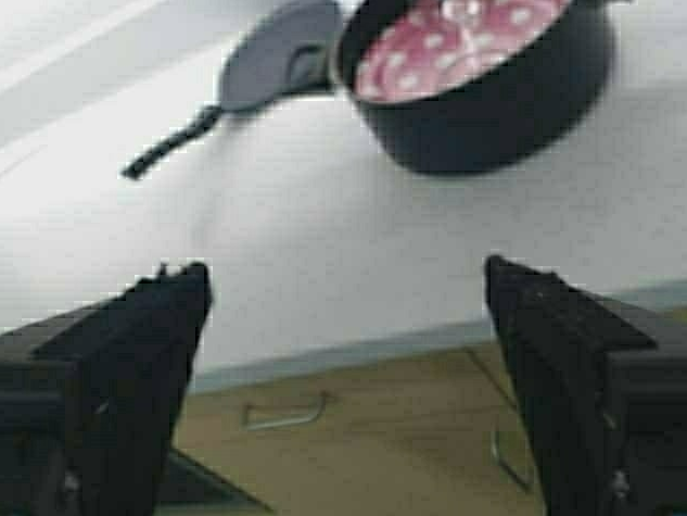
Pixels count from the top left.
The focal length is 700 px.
From the camera's viewpoint, the farther of the spot at 347,250 and the spot at 104,151 is the spot at 104,151.
Along the camera's viewing axis, the spot at 605,46 is 0.574 m out.
The camera's distance to the spot at 30,113 comes out to 1.206 m.
Looking through the camera, the spot at 474,407 is about 0.640 m away.
The photo places the spot at 223,402 at a depth of 0.704 m.
From the lens, the spot at 272,316 is about 0.630 m away.
In the real scene, the spot at 605,46 and the spot at 223,402 are separated by 0.485 m, point to point.
